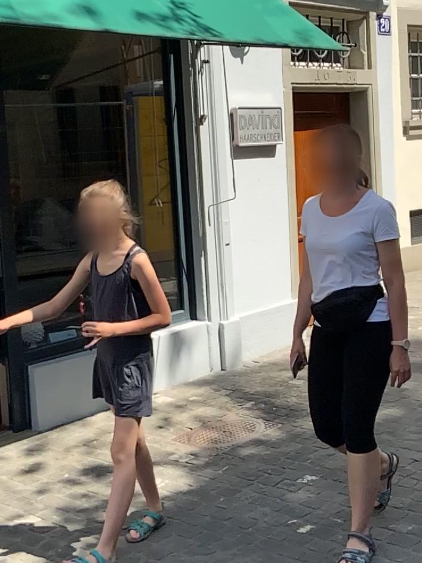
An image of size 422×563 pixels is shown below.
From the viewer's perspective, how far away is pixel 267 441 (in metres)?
4.96

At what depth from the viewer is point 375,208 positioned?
3.62 metres

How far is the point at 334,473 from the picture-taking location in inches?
178

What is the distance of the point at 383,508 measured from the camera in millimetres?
4062

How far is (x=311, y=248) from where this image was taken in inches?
142

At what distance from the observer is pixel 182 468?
4624mm

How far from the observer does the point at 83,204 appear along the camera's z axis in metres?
3.58
